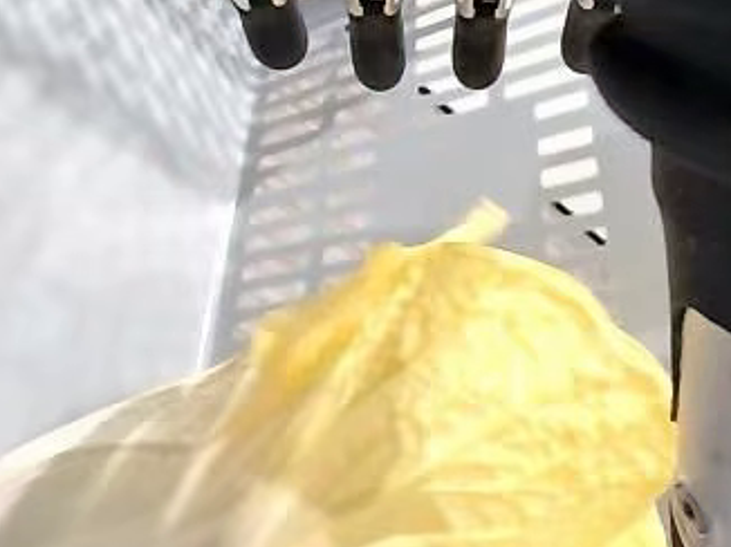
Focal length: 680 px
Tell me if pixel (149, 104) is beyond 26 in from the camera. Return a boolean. False
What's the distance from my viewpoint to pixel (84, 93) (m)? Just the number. 0.304
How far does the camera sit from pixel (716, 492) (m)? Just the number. 0.088
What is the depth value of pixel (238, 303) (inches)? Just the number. 12.8
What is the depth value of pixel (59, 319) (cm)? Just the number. 27.6
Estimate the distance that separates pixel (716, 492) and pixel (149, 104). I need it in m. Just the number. 0.307
